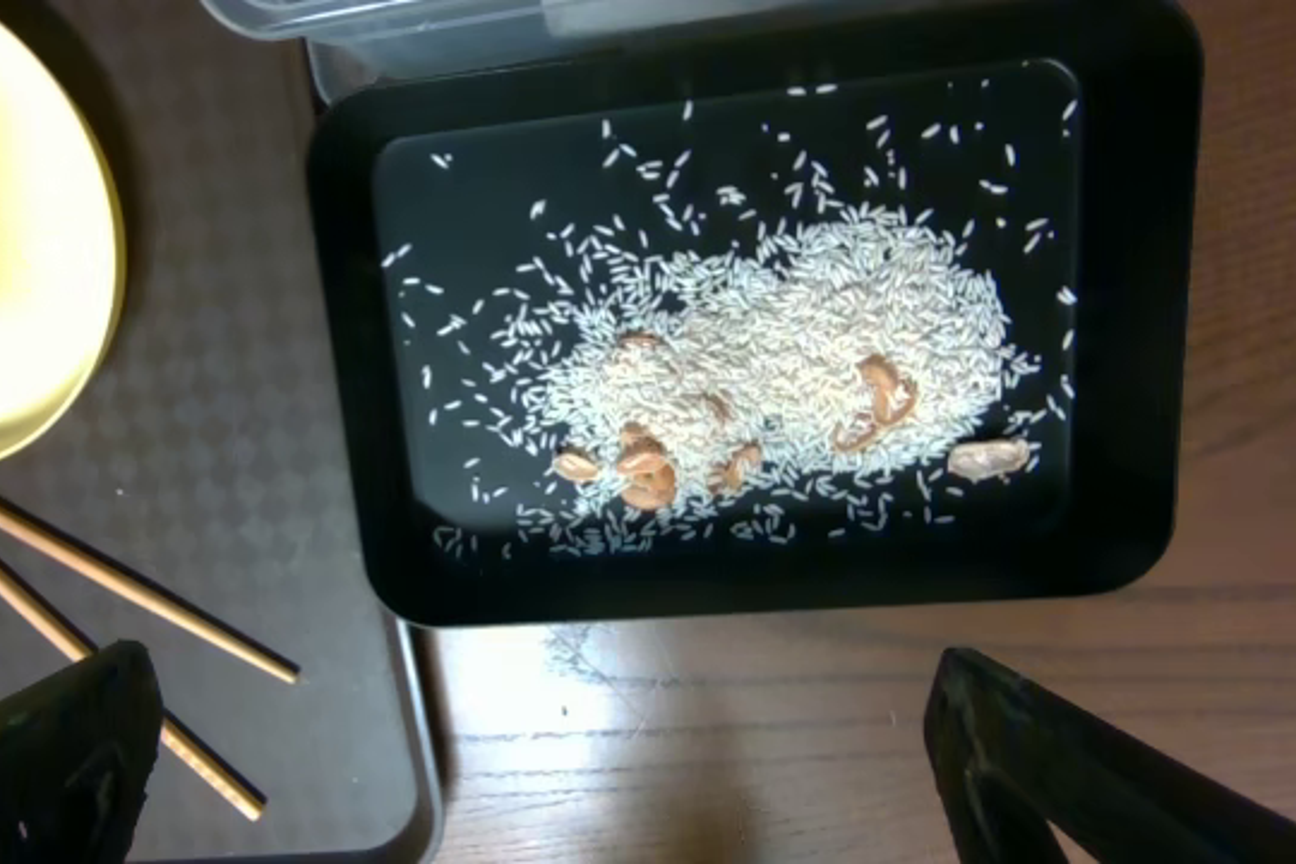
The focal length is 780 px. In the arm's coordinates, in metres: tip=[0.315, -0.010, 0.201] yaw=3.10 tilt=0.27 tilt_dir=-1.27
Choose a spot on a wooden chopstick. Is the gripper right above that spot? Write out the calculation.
Wooden chopstick: pixel (190, 752)
Going straight down, the gripper lands at: (586, 426)
Offset right in the image ≈ -0.175 m
Offset up in the image ≈ -0.154 m
Image right, in the arm's axes = (cos(yaw), sin(yaw)) = (cos(3.10), sin(3.10)) = (-0.999, 0.042)
Image up, in the arm's axes = (-sin(yaw), cos(yaw)) = (-0.042, -0.999)
Move = offset right × image right + offset up × image up = -0.175 × (-0.999, 0.042) + (-0.154) × (-0.042, -0.999) = (0.181, 0.146) m
Target = tip + move = (0.315, -0.010) + (0.181, 0.146) = (0.496, 0.136) m
Length of the move = √(0.181² + 0.146²) = 0.233 m
Lined up (within 0.02 m)? 0.233 ≥ 0.02, so no
